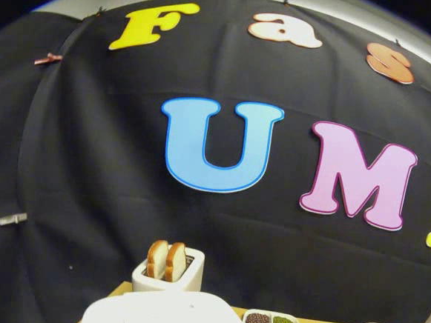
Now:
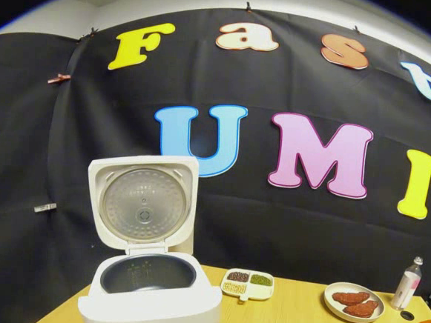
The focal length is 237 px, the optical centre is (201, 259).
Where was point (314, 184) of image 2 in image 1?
[350, 212]
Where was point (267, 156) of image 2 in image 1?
[302, 173]
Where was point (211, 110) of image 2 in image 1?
[238, 107]
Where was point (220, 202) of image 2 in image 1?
[239, 226]
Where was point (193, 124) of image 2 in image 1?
[212, 123]
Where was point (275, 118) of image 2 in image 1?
[316, 126]
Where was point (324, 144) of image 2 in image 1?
[368, 165]
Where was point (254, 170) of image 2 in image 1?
[284, 189]
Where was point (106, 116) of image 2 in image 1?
[97, 105]
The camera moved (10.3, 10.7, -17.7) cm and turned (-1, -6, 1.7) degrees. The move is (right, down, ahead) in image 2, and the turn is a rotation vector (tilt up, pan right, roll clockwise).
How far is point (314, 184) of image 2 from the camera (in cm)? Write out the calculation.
Match in image 1: (350, 212)
Lens distortion: too large to triangulate
Estimated depth: about 69.4 cm
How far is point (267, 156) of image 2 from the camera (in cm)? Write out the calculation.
Match in image 1: (302, 173)
Lens distortion: too large to triangulate
Estimated depth: about 70.3 cm
